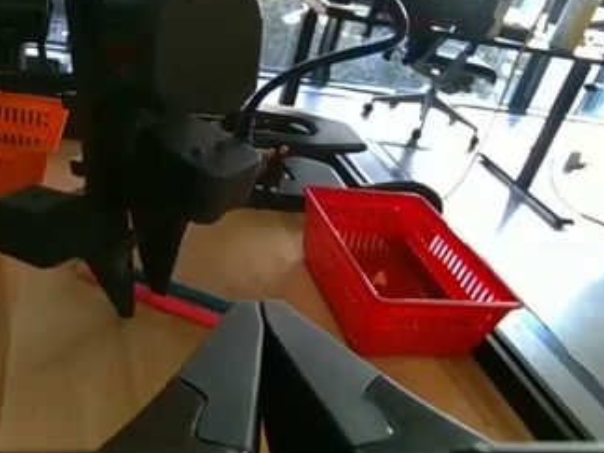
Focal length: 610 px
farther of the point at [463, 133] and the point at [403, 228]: The point at [463, 133]
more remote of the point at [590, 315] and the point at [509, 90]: The point at [509, 90]
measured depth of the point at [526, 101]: 3.91m
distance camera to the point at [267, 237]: 0.52m
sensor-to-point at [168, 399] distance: 0.07m
